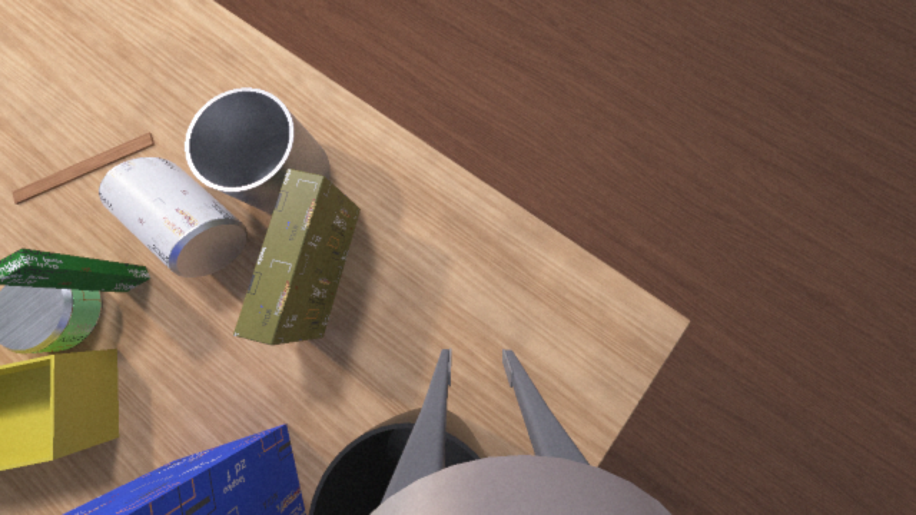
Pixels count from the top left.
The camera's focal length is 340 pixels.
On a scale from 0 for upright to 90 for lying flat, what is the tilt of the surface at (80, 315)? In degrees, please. 0
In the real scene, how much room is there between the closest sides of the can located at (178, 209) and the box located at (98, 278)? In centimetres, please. 4
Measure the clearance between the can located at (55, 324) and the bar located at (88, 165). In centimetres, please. 11
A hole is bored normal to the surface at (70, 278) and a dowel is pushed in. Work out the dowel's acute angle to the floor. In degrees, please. 0
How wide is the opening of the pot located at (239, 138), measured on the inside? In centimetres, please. 9
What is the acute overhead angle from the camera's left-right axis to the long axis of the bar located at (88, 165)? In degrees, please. 24
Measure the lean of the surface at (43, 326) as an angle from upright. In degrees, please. 90
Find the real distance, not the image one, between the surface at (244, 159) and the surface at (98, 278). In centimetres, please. 18
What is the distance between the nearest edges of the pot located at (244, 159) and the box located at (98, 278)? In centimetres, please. 13
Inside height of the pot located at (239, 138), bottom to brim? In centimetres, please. 7
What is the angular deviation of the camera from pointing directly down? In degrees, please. 10
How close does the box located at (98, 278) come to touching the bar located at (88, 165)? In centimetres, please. 14
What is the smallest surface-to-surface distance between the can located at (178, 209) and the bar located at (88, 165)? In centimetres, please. 7
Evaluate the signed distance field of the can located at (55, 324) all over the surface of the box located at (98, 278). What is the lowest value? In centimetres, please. 2
